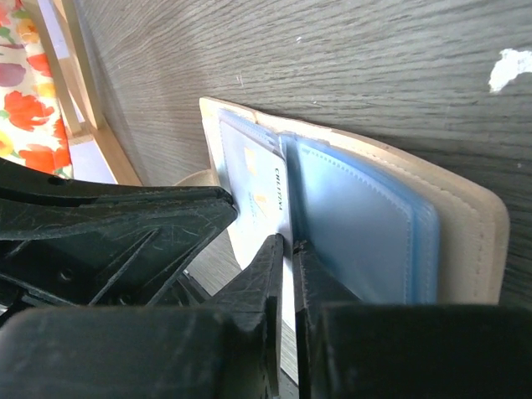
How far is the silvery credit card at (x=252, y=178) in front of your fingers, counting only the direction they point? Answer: Still 1.0 in.
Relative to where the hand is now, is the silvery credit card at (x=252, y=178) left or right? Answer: Left, as far as I can tell.
